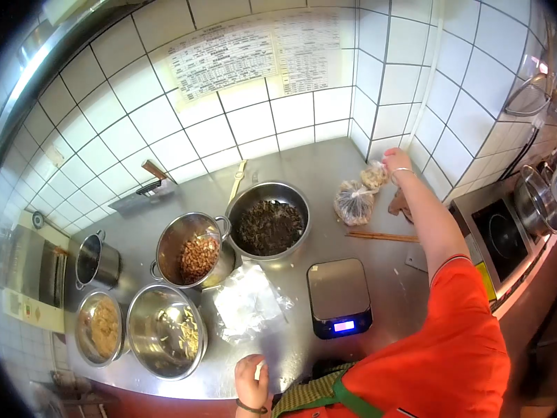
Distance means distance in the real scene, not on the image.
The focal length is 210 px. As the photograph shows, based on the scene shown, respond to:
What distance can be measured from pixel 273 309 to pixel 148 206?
0.719 m

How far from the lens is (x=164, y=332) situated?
1.700 feet

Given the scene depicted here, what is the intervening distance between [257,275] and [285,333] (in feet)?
0.579

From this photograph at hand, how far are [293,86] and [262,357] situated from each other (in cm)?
73.8

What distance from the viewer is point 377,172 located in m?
0.585

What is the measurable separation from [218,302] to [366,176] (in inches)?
22.78

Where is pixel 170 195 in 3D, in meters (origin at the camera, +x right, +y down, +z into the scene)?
(-0.474, -0.060, 0.849)

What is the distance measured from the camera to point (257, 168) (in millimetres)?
849

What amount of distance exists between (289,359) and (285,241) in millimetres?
336

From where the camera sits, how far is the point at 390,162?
0.452 metres

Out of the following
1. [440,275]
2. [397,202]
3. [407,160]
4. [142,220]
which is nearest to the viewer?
[440,275]

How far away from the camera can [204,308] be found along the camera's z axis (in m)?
0.539

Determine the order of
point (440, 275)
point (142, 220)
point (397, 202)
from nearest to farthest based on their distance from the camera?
point (440, 275) → point (397, 202) → point (142, 220)

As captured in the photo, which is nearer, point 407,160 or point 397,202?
point 407,160

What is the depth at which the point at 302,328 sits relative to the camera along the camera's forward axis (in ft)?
1.595

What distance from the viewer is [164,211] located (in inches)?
33.51

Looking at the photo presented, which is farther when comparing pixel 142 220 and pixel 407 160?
pixel 142 220

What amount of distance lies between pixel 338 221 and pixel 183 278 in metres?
0.515

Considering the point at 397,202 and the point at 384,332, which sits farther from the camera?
the point at 397,202

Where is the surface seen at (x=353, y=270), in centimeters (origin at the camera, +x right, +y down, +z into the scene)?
(19.9, 16.2, 52.7)

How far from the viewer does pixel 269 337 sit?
0.490m

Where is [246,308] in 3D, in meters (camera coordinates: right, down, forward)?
(-0.090, 0.263, 0.522)

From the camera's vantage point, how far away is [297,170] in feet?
2.734
